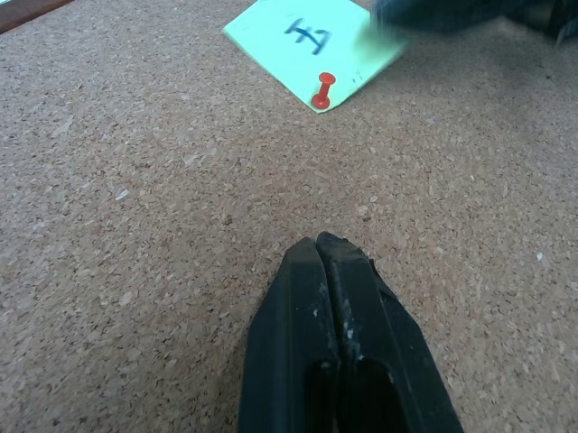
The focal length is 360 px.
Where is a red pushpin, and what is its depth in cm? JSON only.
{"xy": [322, 89], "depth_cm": 14.3}
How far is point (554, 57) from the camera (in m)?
0.193
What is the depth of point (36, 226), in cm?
10.4
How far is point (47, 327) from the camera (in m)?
0.088
